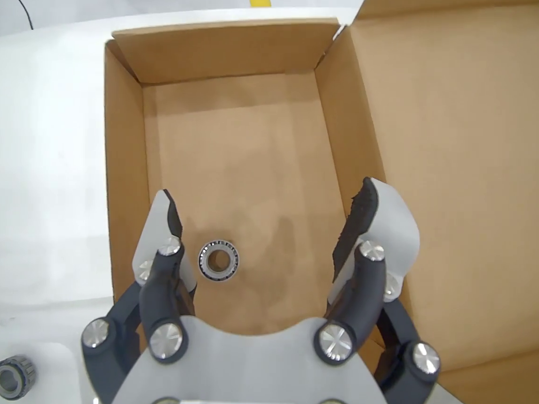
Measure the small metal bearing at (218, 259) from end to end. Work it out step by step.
Actual span ~ 3.7 cm
Opposite edges: (218, 240), (218, 281)
Span in the image = 281 - 240 = 41 px
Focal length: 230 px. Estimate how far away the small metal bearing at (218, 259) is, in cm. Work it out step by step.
Distance from the camera = focal length * actual span / span in the image = 230 * 3.7 / 41 = 20.8 cm
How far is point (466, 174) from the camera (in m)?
0.169
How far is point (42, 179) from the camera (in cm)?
22.0
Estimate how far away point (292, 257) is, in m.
0.223
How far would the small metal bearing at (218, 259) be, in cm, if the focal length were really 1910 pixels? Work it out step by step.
Distance from the camera = focal length * actual span / span in the image = 1910 * 3.7 / 41 = 172.4 cm
